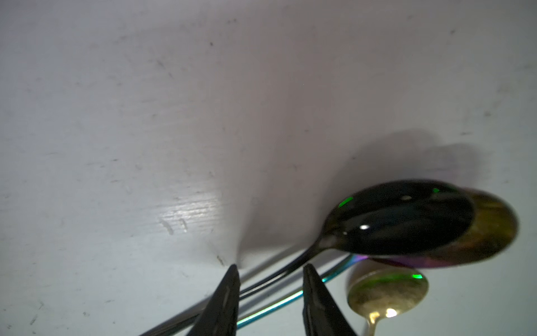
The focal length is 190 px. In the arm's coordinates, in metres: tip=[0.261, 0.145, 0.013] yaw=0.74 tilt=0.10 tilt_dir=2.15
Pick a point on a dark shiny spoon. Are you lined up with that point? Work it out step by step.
Dark shiny spoon: pixel (401, 217)
Spot straight below the gripper: (268, 268)
Offset right in the image ≈ 0.051 m
Offset up in the image ≈ 0.038 m
Image right, in the arm's axes = (cos(yaw), sin(yaw)) = (cos(0.74), sin(0.74)) = (0.738, 0.674)
Image up, in the arm's axes = (-sin(yaw), cos(yaw)) = (-0.674, 0.738)
Move = offset right × image right + offset up × image up = 0.051 × (0.738, 0.674) + 0.038 × (-0.674, 0.738) = (0.012, 0.062) m
New position = tip + move = (0.261, 0.145) + (0.012, 0.062) = (0.273, 0.207) m
Length of the move = √(0.012² + 0.062²) = 0.063 m
Lined up (within 0.02 m)? 0.063 ≥ 0.02, so no
